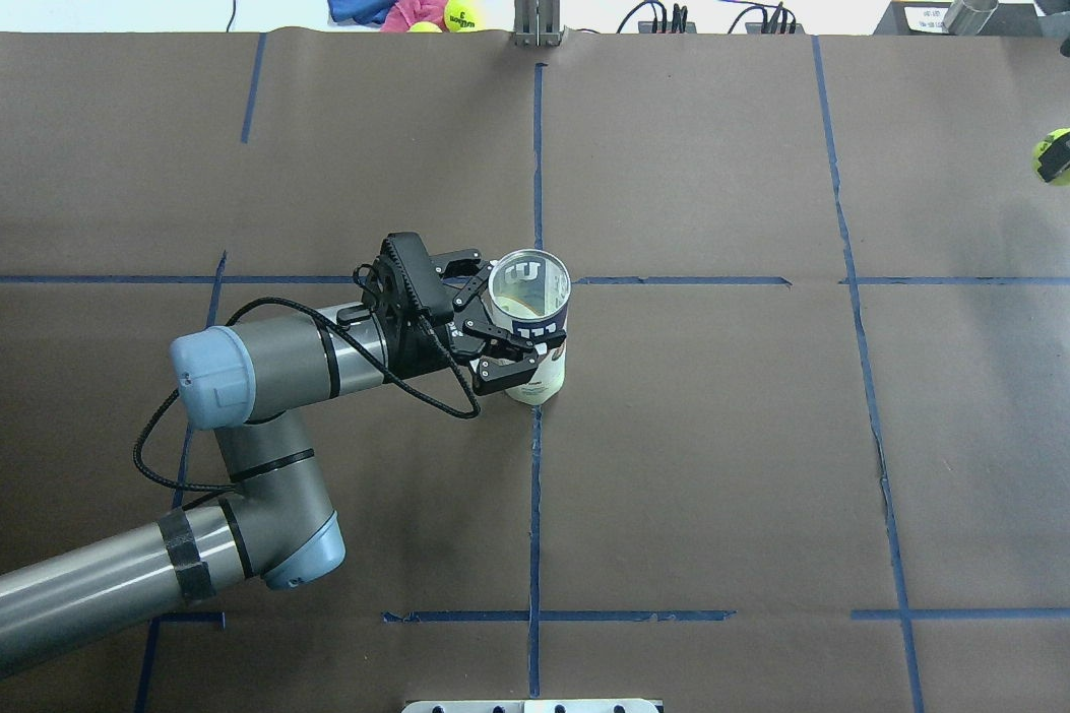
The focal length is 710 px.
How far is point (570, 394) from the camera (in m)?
0.850
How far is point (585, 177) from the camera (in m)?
0.954
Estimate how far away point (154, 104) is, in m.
0.985
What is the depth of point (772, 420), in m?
0.835
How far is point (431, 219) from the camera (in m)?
0.928
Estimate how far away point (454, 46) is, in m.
1.030
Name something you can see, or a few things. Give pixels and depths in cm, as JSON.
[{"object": "pink cloth", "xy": [403, 14], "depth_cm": 115.9}, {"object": "aluminium frame post", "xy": [537, 22], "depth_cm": 99.0}, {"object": "blue cloth", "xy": [371, 11], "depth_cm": 117.2}]
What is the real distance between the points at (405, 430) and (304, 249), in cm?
27.9
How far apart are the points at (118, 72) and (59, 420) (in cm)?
52.2
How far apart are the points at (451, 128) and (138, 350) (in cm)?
49.0
